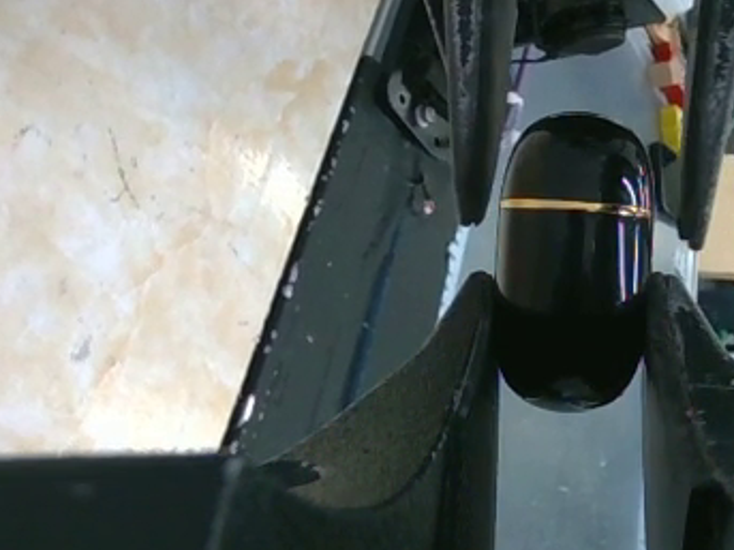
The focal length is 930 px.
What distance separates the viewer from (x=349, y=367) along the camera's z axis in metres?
0.481

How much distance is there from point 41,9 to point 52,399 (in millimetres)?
137

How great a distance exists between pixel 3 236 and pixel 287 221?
143 millimetres

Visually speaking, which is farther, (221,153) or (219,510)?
(221,153)

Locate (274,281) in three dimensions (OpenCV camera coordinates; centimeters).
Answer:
(-3.9, 0.2, 44.5)

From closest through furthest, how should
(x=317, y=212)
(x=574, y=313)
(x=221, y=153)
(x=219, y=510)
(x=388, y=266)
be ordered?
(x=219, y=510), (x=574, y=313), (x=221, y=153), (x=317, y=212), (x=388, y=266)

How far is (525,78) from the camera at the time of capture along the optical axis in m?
0.675

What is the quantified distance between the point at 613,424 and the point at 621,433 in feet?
0.051

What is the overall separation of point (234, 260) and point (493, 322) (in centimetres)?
30.5

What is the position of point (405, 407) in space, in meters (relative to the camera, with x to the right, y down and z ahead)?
(0.004, 0.013, 0.096)

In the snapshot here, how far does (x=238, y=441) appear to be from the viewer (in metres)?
0.418

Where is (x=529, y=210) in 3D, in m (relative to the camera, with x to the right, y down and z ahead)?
(0.022, -0.009, 0.124)

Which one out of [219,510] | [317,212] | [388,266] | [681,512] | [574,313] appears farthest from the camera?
[388,266]

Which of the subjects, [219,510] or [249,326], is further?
[249,326]

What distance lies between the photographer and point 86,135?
1.209ft

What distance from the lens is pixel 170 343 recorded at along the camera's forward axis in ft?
1.290

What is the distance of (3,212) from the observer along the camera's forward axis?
33.9 cm

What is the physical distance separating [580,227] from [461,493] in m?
0.050

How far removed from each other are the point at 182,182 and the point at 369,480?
13.41 inches

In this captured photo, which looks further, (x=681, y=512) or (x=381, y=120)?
(x=381, y=120)

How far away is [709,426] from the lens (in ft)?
0.283

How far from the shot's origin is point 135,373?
1.241 feet

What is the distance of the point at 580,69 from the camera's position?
774 mm
